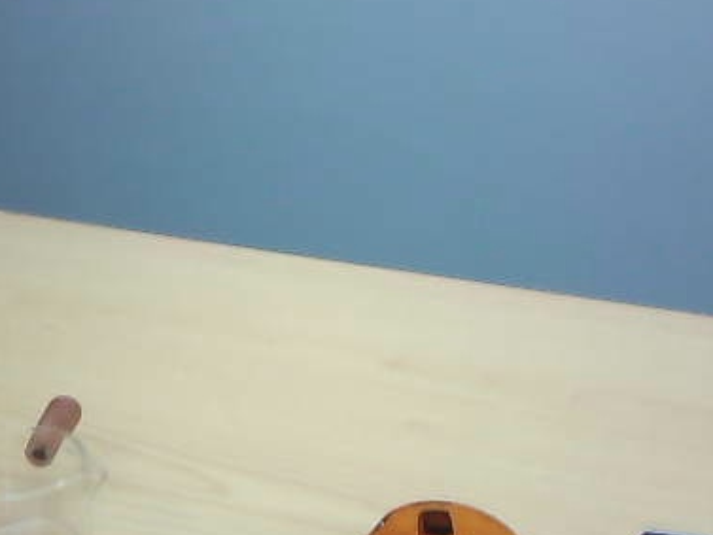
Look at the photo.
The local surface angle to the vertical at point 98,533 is 90°.
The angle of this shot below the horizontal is 20°.
